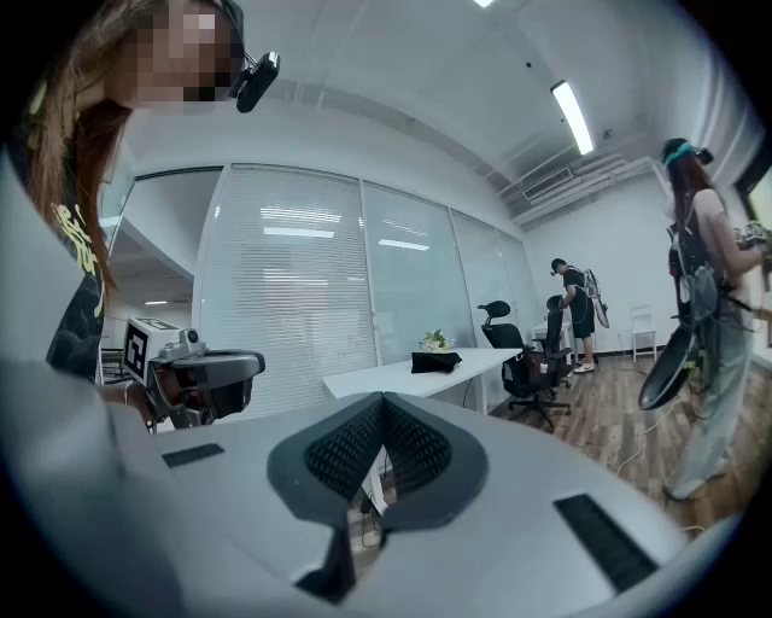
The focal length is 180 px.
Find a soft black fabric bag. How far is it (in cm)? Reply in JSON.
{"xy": [434, 361], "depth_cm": 90.7}
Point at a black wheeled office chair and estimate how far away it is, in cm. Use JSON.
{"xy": [521, 379], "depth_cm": 124.6}
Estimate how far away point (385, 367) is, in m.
1.155
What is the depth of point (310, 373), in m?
0.999
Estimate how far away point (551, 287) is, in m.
2.665
